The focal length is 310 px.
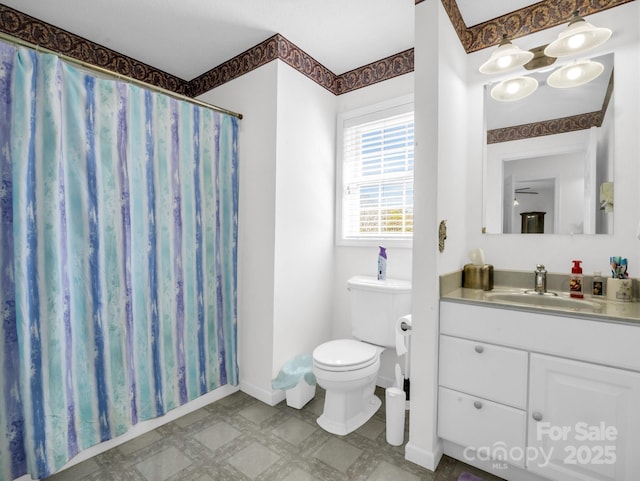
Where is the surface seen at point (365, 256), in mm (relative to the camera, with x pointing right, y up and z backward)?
(361, -127, -2484)

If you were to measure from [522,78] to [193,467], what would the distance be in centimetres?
269

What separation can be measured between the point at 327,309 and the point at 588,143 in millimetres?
1996

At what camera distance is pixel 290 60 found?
2.18 m

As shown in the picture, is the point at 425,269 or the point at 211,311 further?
the point at 211,311

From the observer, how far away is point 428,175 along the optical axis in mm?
1544

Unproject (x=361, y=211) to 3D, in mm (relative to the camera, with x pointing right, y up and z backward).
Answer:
(337, 236, -2543)

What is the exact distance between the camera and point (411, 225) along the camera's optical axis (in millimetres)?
2312

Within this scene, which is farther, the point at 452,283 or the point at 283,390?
the point at 283,390

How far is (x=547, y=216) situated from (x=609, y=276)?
41 cm

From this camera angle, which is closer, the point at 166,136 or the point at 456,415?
the point at 456,415

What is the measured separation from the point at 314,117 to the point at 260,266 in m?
1.21

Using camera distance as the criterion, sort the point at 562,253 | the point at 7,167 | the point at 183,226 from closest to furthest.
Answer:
the point at 7,167, the point at 562,253, the point at 183,226

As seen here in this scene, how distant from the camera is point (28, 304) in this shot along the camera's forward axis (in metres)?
1.41

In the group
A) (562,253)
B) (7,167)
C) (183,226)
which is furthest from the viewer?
(183,226)

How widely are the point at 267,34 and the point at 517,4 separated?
1485 mm

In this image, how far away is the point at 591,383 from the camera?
124 cm

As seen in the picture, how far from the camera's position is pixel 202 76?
264 centimetres

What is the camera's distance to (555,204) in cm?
176

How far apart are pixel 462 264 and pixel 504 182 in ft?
1.84

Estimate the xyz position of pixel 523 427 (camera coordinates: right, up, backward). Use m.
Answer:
(0.89, -0.82, -1.37)

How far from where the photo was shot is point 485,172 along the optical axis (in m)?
1.94

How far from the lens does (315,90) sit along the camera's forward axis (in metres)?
2.41
